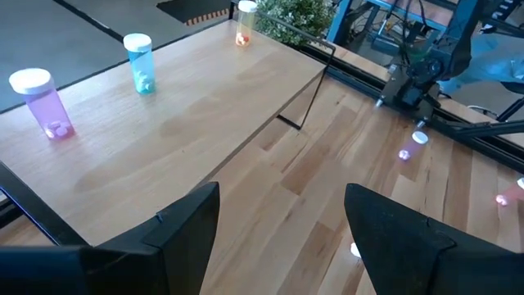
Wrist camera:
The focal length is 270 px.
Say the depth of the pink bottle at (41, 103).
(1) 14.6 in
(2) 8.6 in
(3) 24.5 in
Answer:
2
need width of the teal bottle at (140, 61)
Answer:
1.0 in
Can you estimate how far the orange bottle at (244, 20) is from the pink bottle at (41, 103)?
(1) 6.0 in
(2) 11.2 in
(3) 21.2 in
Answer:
2
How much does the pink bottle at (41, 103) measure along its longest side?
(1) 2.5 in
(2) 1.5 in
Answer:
1
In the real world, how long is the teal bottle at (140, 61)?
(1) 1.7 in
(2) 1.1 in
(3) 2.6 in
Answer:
3
